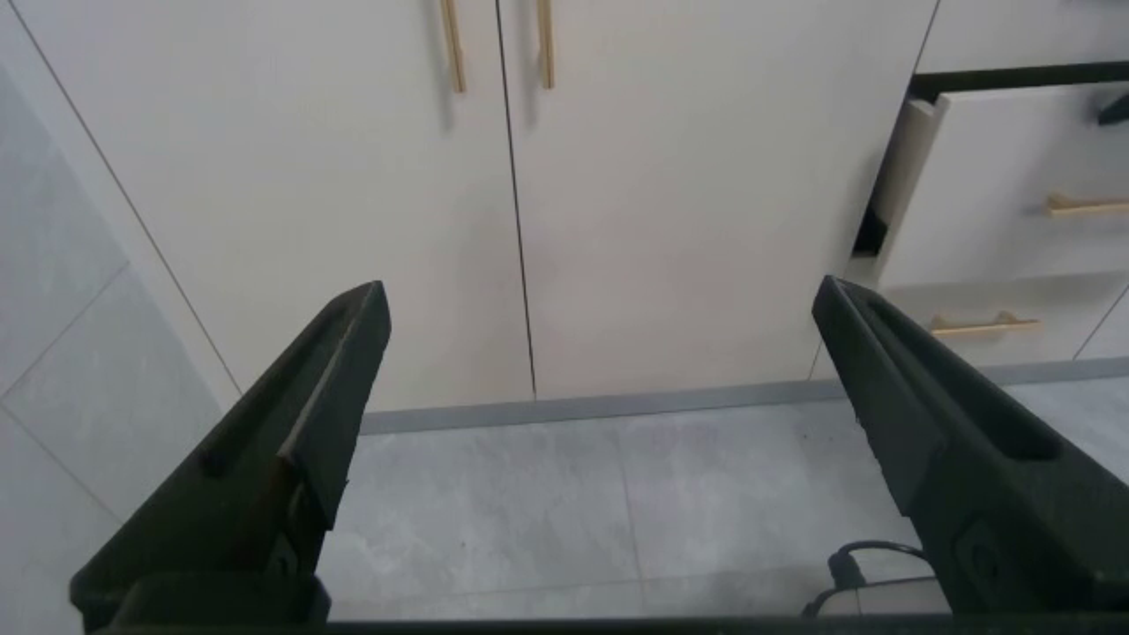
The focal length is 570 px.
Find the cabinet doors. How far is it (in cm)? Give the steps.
Location: (706, 194)
Endpoints: (519, 198), (867, 198)
Size in the image = 867 − 519 = 348 px
Actual size ≈ 40.9 cm
Depth = focal length × actual size / size in the image = 570 × 40.9 / 348 = 67.0 cm
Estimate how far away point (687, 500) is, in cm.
85.2
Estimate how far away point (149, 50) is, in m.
0.494
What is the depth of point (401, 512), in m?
0.848
